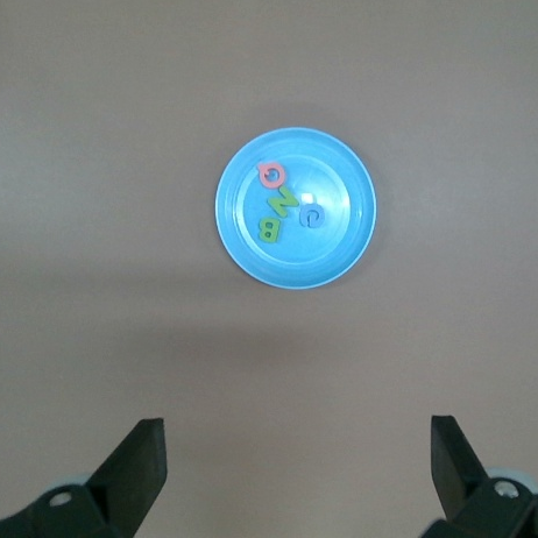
Can you estimate how wide the blue plate actually is?
Options: 35.1 centimeters | 19.8 centimeters | 62.4 centimeters
19.8 centimeters
Find the depth of the blue plate.
Options: 32.9 centimeters | 11.0 centimeters | 19.0 centimeters | 57.1 centimeters
57.1 centimeters
